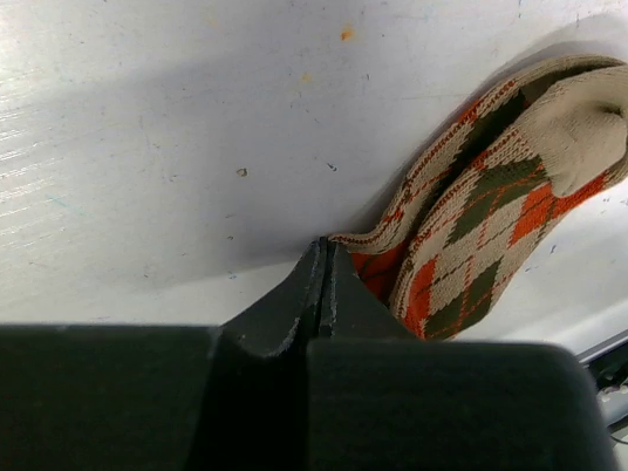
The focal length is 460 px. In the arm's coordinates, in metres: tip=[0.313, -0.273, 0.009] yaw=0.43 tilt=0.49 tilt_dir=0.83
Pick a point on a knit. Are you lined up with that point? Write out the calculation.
Knit: pixel (561, 131)
Going straight down, the gripper lands at: (326, 246)
Error right in the image ≈ 0.076 m
Error up in the image ≈ 0.032 m
Image right, in the arm's axes = (cos(yaw), sin(yaw)) = (cos(0.43), sin(0.43)) = (0.909, 0.417)
Image up, in the arm's axes = (-sin(yaw), cos(yaw)) = (-0.417, 0.909)
Move = error right · image right + error up · image up = 0.076 · (0.909, 0.417) + 0.032 · (-0.417, 0.909) = (0.056, 0.061) m
Target = tip + move = (0.313, -0.273) + (0.056, 0.061) = (0.369, -0.212) m
Length of the move = √(0.056² + 0.061²) = 0.083 m
Lined up (within 0.02 m)? 0.083 ≥ 0.02, so no
